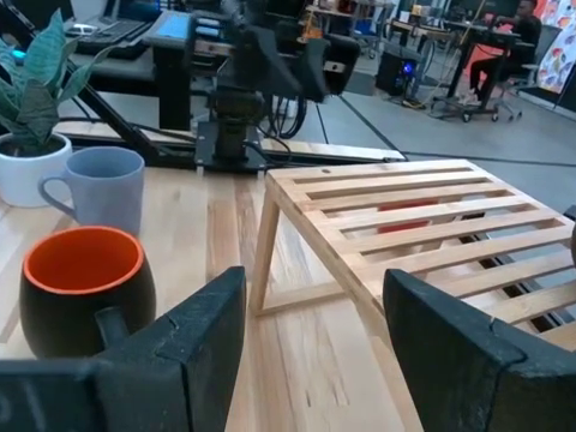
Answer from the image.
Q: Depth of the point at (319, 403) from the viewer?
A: 0.36 m
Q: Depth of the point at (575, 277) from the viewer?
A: 0.29 m
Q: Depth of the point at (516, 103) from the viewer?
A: 5.99 m
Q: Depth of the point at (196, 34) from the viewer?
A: 0.36 m
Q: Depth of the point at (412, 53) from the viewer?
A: 5.12 m
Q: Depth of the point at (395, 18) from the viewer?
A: 5.33 m
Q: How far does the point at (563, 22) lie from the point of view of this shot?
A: 5.27 m
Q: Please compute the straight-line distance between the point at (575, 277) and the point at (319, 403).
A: 0.24 m
